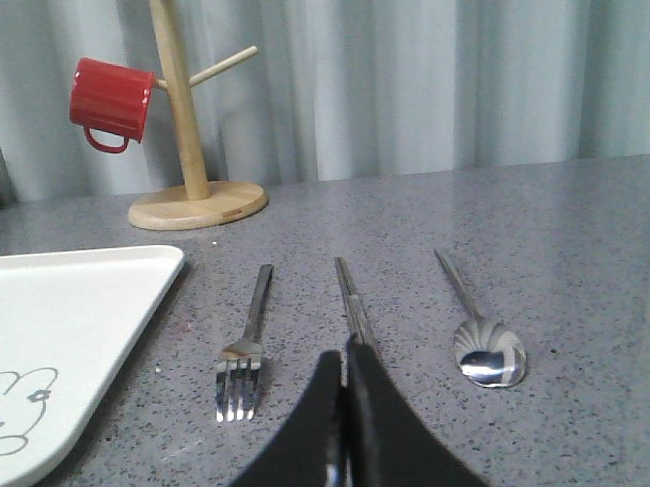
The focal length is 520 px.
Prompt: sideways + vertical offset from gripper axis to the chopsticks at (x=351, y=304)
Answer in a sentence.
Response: In the end effector's frame, pointing the fingers straight at the chopsticks at (x=351, y=304) calls for a shift of 0.5 centimetres right and 9.4 centimetres down.

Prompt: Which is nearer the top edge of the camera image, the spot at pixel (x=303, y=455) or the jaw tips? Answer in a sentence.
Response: The jaw tips are nearer the top of the camera image than the spot at pixel (x=303, y=455).

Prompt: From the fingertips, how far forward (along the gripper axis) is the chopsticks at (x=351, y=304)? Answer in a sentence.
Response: The axial distance from the jaws to the chopsticks at (x=351, y=304) is 22.3 centimetres.

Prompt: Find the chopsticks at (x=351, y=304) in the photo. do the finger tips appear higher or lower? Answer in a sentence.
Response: In the photo, the finger tips appear lower than the chopsticks at (x=351, y=304).

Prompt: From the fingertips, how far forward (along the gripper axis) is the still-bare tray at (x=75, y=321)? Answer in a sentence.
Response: The axial distance from the jaws to the still-bare tray at (x=75, y=321) is 22.1 centimetres.

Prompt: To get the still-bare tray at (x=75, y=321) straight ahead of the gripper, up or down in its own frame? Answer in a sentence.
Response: In the gripper's own frame, pointing straight at the still-bare tray at (x=75, y=321) requires the gripper to move down.

